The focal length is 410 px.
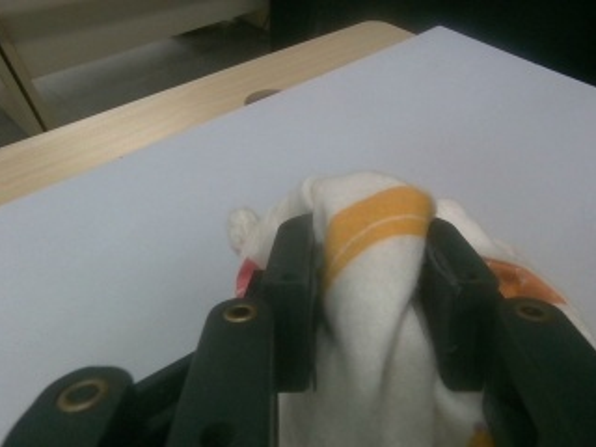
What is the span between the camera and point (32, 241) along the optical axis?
0.813 ft

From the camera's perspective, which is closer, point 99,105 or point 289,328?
point 289,328

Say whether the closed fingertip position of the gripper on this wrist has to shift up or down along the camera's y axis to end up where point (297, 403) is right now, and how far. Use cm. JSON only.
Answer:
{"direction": "down", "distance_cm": 3.1}

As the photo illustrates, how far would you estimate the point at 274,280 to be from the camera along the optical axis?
76 mm

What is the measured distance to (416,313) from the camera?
8.2 centimetres

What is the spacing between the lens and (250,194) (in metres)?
0.277

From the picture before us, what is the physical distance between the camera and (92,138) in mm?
352

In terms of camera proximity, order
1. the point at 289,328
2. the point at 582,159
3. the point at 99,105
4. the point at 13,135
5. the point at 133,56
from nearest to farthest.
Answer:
1. the point at 289,328
2. the point at 582,159
3. the point at 13,135
4. the point at 99,105
5. the point at 133,56

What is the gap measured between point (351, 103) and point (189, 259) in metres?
0.208

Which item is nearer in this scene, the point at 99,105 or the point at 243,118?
the point at 243,118

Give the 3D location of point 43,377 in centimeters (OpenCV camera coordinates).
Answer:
(-11.7, 7.1, 19.3)

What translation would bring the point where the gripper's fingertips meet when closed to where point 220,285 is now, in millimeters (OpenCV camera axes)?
(-60, 27, 115)

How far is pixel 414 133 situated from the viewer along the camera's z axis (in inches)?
12.99

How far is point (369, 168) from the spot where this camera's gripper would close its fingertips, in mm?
195

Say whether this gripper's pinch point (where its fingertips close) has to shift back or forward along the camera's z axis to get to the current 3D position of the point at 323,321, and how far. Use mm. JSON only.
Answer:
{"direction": "back", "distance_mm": 27}

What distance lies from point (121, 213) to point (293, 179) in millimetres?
114

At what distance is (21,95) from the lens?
1236mm

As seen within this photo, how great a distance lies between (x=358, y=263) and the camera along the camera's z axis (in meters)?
0.086

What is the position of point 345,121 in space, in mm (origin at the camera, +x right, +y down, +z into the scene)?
(40, -86, 339)

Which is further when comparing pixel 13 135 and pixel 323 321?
pixel 13 135

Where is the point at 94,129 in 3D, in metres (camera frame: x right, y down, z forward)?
(-0.176, -0.081, 0.360)

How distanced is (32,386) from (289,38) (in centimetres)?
147.9

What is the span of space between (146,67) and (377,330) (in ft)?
6.345

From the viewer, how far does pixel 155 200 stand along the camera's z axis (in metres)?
0.272

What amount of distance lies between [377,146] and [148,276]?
7.58 inches

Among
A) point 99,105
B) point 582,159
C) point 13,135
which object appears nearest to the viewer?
point 582,159

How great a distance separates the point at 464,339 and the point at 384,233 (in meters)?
0.027
